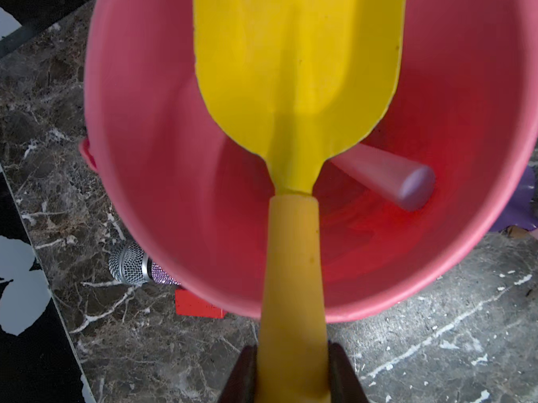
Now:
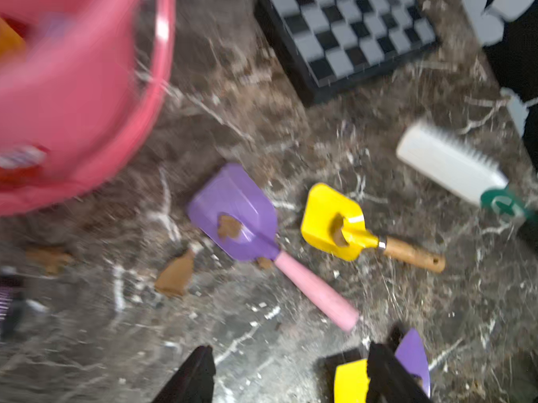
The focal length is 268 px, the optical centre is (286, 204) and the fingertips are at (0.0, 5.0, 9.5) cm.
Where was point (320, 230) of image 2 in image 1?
out of view
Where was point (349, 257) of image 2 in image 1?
out of view
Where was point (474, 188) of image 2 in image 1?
out of view
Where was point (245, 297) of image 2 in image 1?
[491, 264]
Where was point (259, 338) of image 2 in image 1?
[507, 302]
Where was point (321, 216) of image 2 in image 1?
out of view
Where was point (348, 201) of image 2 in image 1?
out of view
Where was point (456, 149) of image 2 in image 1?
out of view
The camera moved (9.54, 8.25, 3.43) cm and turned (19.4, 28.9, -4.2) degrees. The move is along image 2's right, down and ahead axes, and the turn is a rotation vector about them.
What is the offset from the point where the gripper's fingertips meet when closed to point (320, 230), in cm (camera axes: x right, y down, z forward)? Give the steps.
Match in image 1: out of view, so can't triangulate
Depth by eye ≈ 30.4 cm
Right of the camera ≈ 3.9 cm
Down from the camera ≈ 2.7 cm
Offset = (right, down, depth) - fingertips = (3.9, 2.7, 30.4) - (0.0, 5.0, 9.5) = (3.9, -2.3, 20.9) cm
Would the fingertips close on that exact spot? no
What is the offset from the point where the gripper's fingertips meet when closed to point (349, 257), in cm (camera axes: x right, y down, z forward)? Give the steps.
Match in image 1: out of view, so can't triangulate
Depth by eye ≈ 31.3 cm
Right of the camera ≈ 7.5 cm
Down from the camera ≈ 5.8 cm
Offset = (right, down, depth) - fingertips = (7.5, 5.8, 31.3) - (0.0, 5.0, 9.5) = (7.5, 0.8, 21.8) cm
Would the fingertips close on that exact spot? no
